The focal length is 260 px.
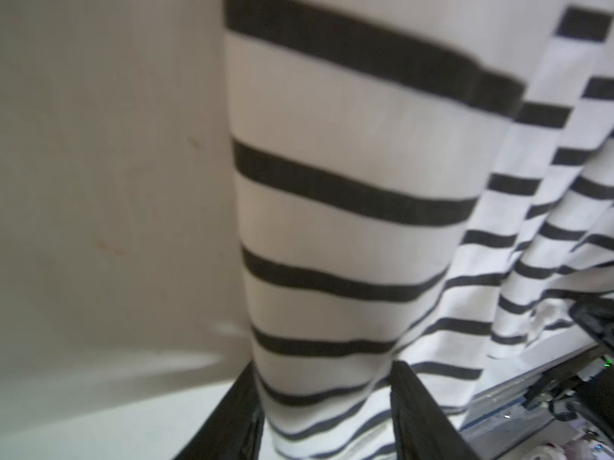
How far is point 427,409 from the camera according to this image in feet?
0.22

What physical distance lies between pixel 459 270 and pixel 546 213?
0.04 metres

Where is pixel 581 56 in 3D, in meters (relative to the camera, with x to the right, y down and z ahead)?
(0.067, -0.040, 0.057)

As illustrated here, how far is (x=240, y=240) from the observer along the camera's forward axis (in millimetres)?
71

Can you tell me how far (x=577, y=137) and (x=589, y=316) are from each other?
97 millimetres

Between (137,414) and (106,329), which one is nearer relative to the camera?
(106,329)

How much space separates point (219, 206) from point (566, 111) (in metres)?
0.09

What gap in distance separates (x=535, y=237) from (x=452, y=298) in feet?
0.14

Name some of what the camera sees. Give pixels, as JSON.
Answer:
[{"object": "striped cloth", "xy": [339, 238]}]

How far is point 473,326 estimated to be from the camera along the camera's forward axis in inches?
4.03

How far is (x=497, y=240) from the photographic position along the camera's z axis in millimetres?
84

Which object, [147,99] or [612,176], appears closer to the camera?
[147,99]

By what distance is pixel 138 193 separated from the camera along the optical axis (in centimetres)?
5.8

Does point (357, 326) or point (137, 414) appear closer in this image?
point (357, 326)

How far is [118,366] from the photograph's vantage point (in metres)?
0.08

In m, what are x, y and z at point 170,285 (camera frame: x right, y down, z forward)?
(-0.036, 0.014, 0.072)

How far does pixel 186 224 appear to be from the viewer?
0.211ft

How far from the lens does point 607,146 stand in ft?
0.26
